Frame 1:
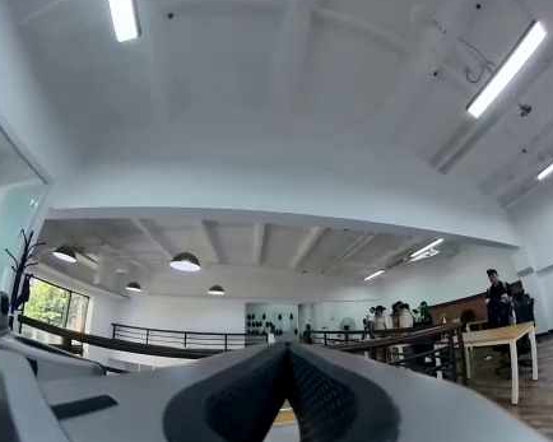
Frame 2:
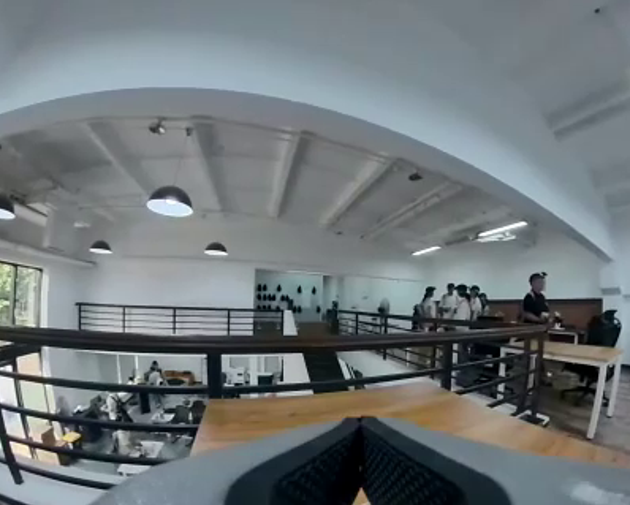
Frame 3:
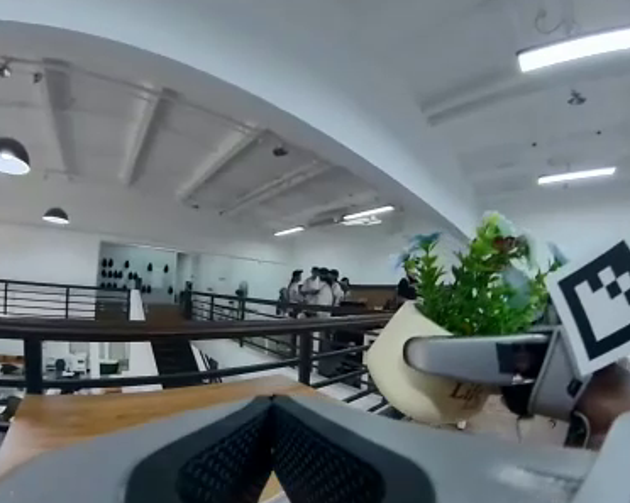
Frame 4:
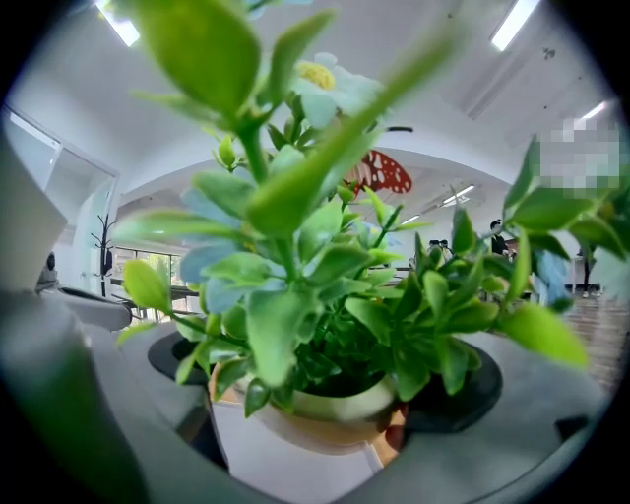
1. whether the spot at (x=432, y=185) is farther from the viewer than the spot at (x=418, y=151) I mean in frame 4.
yes
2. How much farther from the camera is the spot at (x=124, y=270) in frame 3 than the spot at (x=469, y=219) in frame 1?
10.0 feet
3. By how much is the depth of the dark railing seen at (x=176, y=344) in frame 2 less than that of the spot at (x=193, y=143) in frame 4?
0.9 feet
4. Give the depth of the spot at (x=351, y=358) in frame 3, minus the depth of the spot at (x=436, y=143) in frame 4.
6.3 feet
